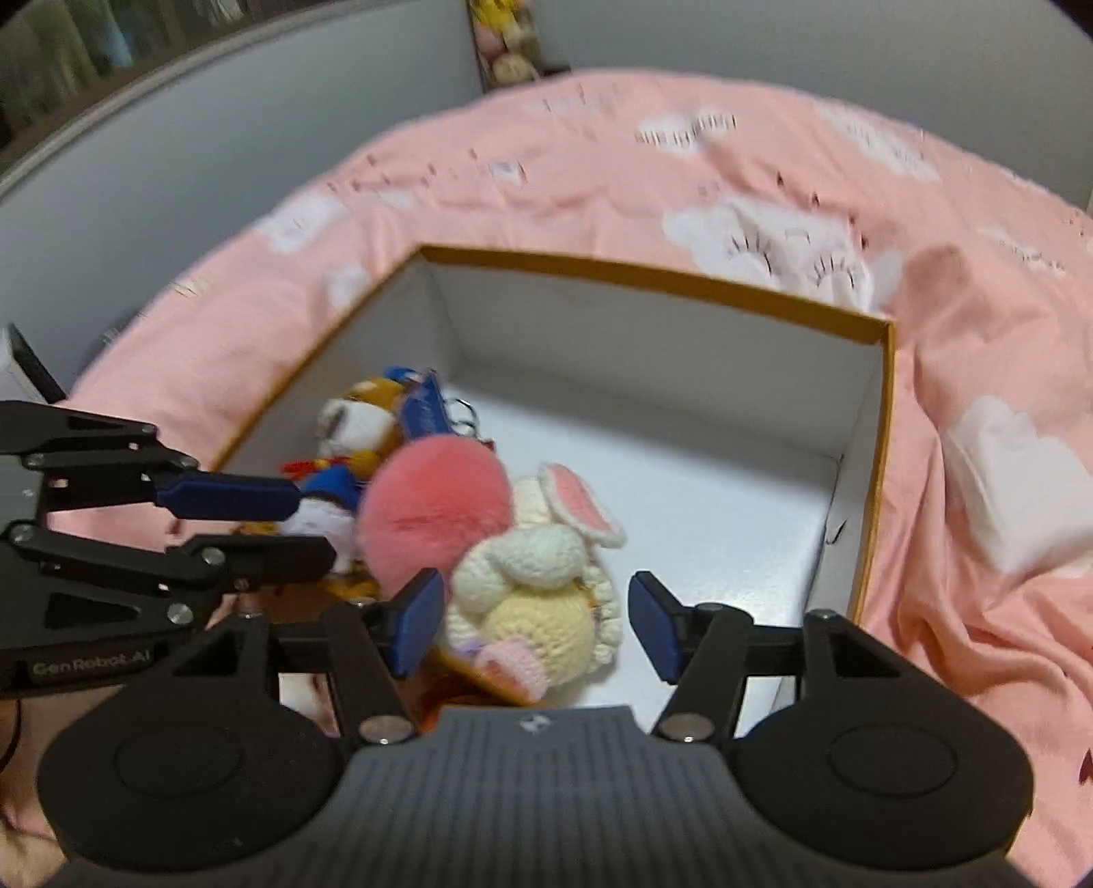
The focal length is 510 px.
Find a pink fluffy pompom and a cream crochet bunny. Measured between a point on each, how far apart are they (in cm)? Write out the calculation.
Pink fluffy pompom: pixel (442, 494), depth ≈ 22.7 cm
Cream crochet bunny: pixel (533, 608), depth ≈ 21.1 cm
Offset across the image ≈ 6.3 cm
Depth offset = 22.7 − 21.1 = 1.6 cm
Straight-line distance = √(offset across the image² + depth offset²) = √(6.3² + 1.6²) = 6.5 cm
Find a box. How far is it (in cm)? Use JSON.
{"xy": [723, 414], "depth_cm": 31.2}
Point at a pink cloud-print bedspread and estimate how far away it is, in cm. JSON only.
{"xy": [818, 199], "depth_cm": 47.0}
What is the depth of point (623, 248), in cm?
43.2
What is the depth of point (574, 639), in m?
0.208
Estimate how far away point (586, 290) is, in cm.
28.9
